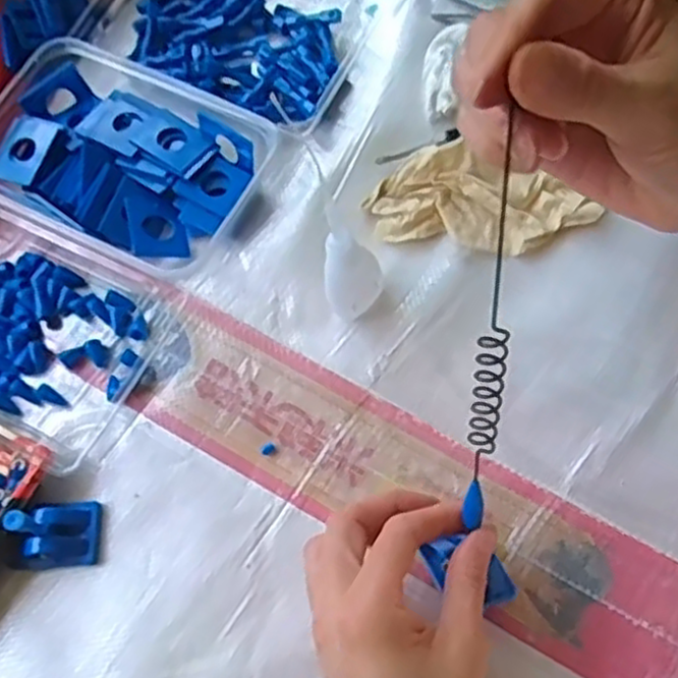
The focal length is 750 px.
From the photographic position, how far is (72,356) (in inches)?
18.01

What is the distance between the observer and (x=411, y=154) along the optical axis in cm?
46.0

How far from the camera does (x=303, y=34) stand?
0.519m

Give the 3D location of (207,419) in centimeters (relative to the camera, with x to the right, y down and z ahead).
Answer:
(-7.2, 4.6, 42.9)

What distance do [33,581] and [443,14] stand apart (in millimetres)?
429

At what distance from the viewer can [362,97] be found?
51.7 cm

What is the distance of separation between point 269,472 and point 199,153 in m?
0.201

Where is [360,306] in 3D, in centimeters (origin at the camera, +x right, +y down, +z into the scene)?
(1.3, -1.7, 43.1)

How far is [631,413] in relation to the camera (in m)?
0.389

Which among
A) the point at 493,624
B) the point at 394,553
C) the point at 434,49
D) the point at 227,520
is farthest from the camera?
the point at 434,49

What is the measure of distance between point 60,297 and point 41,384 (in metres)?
0.053

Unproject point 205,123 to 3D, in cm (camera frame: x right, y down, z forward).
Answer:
(-7.8, -12.8, 48.6)

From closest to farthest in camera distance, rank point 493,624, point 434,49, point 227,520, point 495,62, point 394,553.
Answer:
point 495,62 → point 394,553 → point 493,624 → point 227,520 → point 434,49

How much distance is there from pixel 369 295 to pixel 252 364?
0.252 ft

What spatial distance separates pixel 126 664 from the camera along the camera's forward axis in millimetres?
380

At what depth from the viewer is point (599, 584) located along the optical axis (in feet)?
1.159

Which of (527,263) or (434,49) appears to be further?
(434,49)

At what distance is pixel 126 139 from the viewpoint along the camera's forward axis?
0.486 m

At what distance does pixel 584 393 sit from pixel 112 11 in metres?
0.419

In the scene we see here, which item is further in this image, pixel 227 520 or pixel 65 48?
pixel 65 48

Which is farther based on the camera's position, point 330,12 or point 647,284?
point 330,12

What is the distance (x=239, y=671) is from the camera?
1.211ft

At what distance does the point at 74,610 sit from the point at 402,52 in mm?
392
